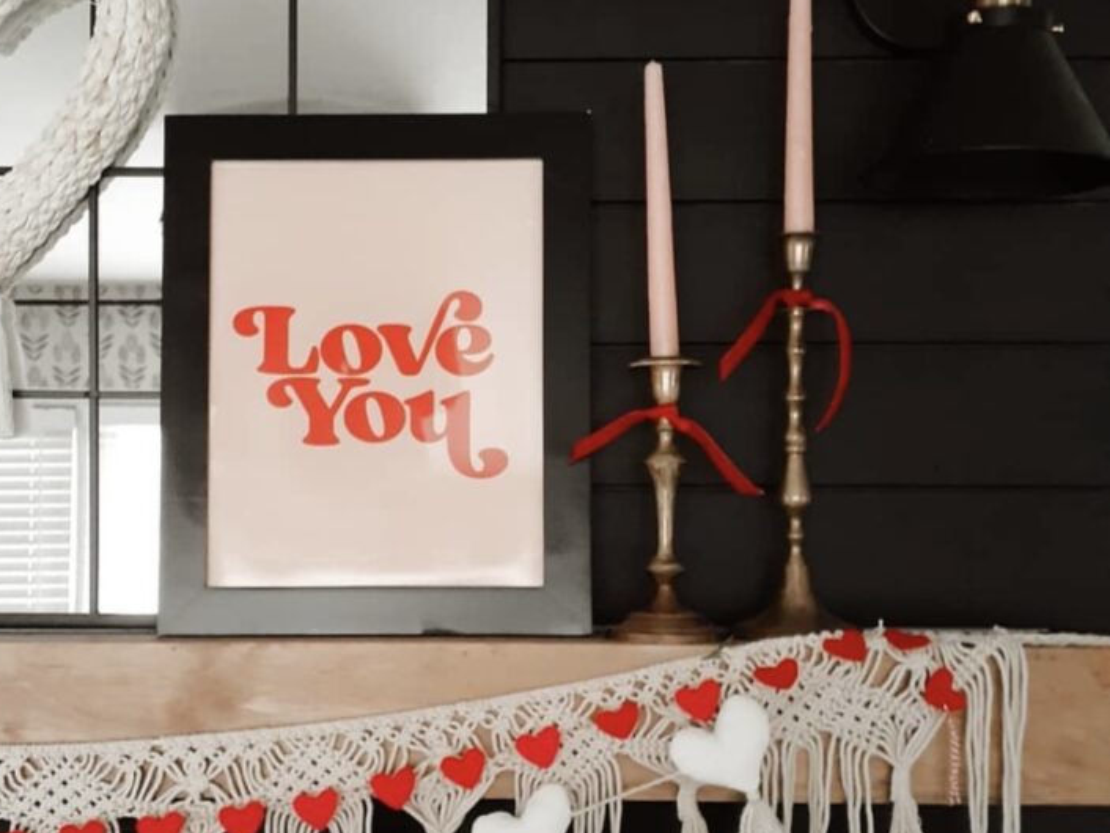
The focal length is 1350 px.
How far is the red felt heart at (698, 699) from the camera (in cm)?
110.2
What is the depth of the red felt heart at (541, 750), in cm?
110.2
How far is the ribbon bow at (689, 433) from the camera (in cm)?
119.3
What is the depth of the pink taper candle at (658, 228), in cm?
118.9
